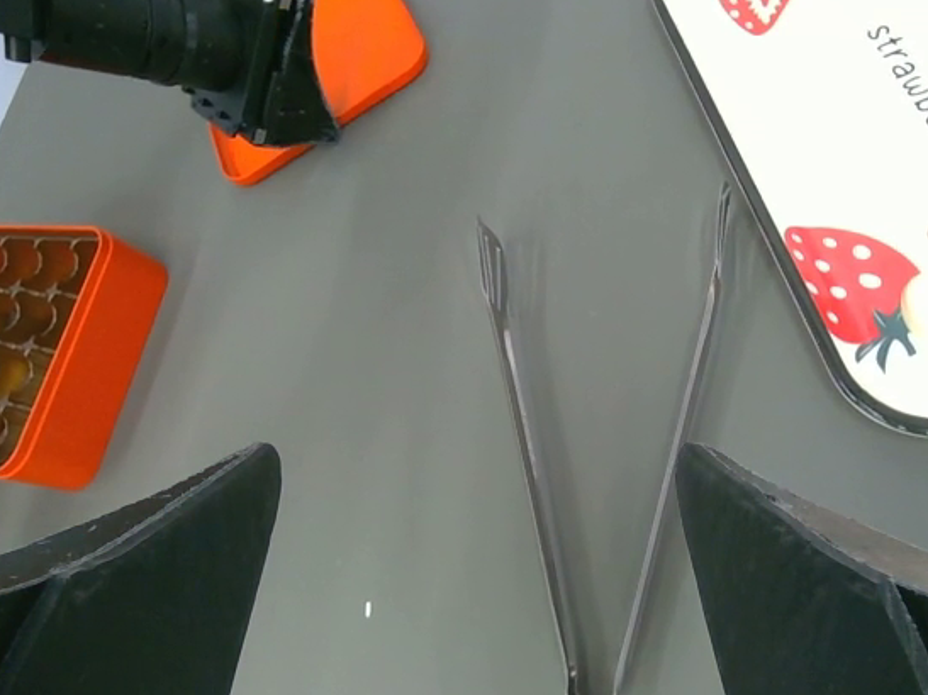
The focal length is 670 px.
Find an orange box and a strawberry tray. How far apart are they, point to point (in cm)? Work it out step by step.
Orange box: at (55, 302), depth ≈ 47.9 cm
Strawberry tray: at (864, 85), depth ≈ 36.4 cm
Difference across the image ≈ 53.6 cm
Depth difference = 47.9 - 36.4 = 11.5 cm
Total distance = √(difference across the image² + depth difference²) = √(53.6² + 11.5²) = 54.8 cm
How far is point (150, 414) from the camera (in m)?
0.47
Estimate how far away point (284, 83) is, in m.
0.42
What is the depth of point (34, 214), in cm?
60.7
